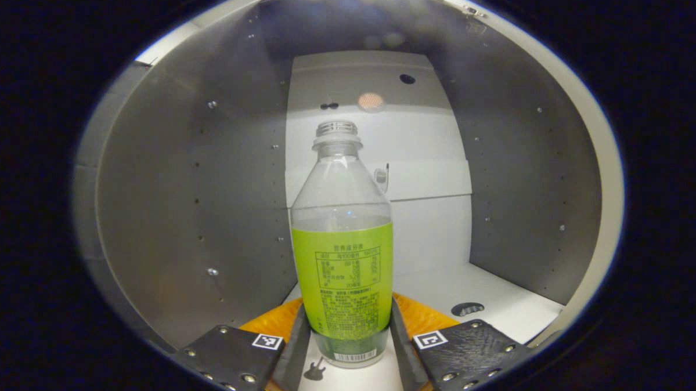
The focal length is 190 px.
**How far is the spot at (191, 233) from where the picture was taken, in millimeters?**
101 mm from the camera.

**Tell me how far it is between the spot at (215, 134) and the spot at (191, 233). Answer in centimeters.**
Around 10.7 cm, point to point.

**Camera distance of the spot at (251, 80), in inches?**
It's about 7.4 in away.

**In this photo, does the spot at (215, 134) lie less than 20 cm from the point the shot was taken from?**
Yes.

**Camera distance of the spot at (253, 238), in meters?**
About 0.197 m from the camera.

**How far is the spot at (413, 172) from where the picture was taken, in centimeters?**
It's 31.8 cm away.

